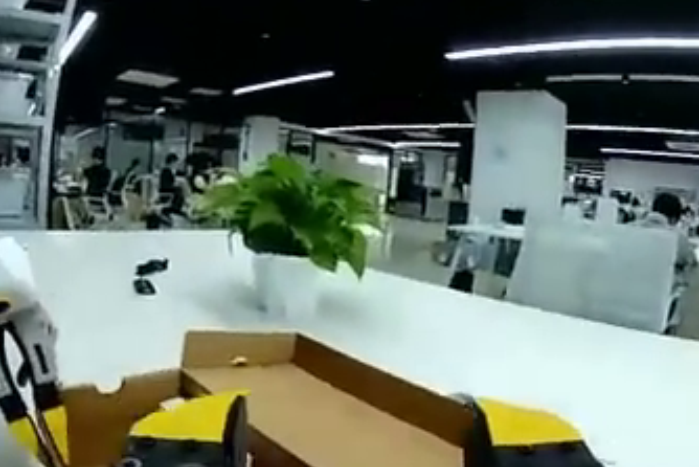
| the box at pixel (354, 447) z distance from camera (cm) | 31.2 |
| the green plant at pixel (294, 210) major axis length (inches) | 13.4 |
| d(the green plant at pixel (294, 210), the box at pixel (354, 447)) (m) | 0.587 |
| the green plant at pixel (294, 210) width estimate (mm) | 184 |
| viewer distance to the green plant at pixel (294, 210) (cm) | 86.2 |
